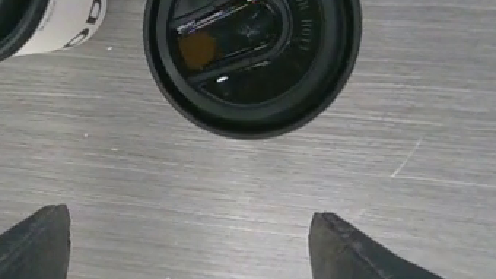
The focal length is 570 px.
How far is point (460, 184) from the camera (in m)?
0.33
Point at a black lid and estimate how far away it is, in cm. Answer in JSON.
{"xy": [251, 25], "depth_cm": 22.2}
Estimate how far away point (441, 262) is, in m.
0.33
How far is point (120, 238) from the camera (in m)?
0.38
